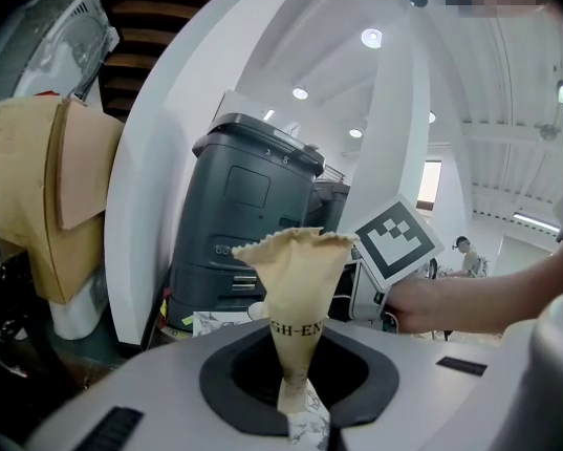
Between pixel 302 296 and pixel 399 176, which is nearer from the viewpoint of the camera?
pixel 302 296

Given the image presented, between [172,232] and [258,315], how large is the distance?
1103mm

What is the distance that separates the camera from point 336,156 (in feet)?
18.887

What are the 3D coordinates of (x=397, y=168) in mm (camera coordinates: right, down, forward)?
(426, -220, 488)

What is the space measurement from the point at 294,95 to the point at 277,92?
1.821 feet

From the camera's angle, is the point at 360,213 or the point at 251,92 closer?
the point at 360,213

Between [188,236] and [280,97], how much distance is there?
5.759 m

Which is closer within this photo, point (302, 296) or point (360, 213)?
point (302, 296)

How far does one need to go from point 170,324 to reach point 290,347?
2.565 ft

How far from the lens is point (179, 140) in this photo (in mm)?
619

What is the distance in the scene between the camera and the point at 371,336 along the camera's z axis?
0.063 meters

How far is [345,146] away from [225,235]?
6673 millimetres

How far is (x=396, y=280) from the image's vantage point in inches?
4.22

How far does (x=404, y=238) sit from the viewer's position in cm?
11.3

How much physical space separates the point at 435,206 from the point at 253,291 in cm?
582.5

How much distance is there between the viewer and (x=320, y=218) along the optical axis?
3.286 ft

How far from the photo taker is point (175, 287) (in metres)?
0.558

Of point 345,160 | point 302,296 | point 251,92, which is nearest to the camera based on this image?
point 302,296

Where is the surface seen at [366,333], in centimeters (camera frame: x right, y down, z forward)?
(4.5, 5.7, 6.7)

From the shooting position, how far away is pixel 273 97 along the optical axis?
441.3 centimetres

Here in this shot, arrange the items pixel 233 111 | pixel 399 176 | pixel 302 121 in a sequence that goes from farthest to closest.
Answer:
pixel 302 121 → pixel 233 111 → pixel 399 176

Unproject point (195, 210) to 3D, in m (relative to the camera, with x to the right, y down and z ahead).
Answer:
(-0.307, -0.057, 0.533)

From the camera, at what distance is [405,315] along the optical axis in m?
0.118
